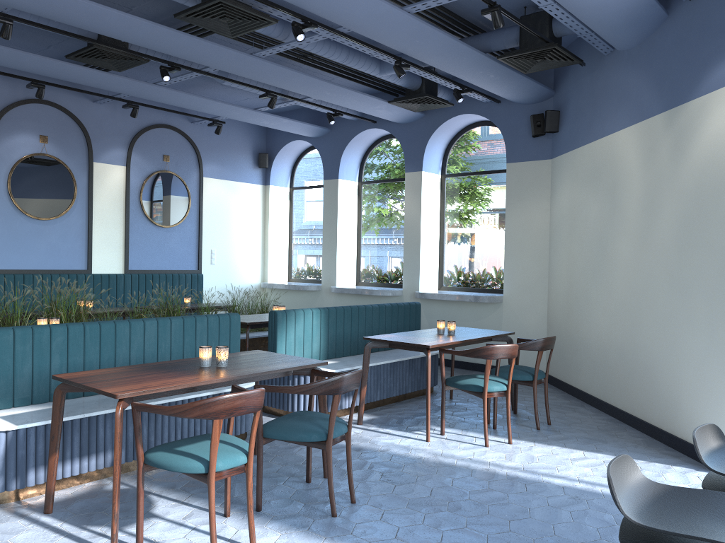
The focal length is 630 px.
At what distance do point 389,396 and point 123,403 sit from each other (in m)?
3.44

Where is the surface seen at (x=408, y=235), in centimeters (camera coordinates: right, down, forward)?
(65, -52, 893)

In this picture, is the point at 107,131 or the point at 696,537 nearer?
the point at 696,537

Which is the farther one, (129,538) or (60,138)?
(60,138)

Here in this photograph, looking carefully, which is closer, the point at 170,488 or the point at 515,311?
the point at 170,488

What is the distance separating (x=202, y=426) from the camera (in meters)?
4.47

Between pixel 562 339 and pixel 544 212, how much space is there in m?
1.57

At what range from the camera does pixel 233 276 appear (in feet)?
34.3

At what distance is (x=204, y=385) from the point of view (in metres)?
3.51

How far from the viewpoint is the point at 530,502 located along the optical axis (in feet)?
12.2

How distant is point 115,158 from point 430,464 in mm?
6636

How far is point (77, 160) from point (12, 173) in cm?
86

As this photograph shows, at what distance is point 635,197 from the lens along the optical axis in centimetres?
556

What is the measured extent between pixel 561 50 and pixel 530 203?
231 cm

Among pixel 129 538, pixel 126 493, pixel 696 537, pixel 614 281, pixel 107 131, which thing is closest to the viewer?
pixel 696 537

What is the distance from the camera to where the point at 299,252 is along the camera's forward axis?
11.1m

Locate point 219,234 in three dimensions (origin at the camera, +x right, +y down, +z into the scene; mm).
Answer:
(-2330, -604, 10204)

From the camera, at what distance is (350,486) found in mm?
3644

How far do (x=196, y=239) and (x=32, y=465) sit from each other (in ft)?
21.5

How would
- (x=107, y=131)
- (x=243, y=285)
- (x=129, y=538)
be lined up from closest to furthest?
(x=129, y=538)
(x=107, y=131)
(x=243, y=285)

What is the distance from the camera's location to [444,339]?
5.32 metres

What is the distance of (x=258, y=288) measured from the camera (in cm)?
1086

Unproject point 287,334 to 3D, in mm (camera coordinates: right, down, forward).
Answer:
(-674, 560, 5616)
